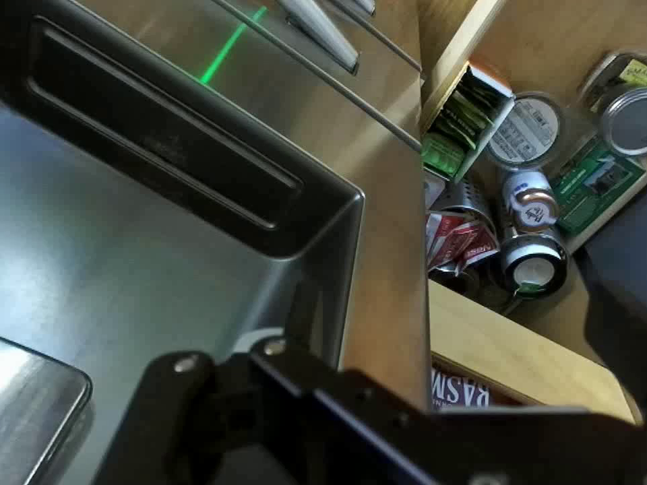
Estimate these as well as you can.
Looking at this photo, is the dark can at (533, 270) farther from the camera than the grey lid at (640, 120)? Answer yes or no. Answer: yes
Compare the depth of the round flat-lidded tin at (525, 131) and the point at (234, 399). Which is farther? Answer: That would be the round flat-lidded tin at (525, 131).
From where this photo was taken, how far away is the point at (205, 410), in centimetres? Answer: 10.4 cm or so.
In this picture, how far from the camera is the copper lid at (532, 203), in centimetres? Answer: It's roughly 65.3 cm from the lens.
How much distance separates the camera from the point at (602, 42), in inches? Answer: 25.6 in, roughly.
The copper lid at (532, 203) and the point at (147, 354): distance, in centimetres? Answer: Just about 54.6 cm.
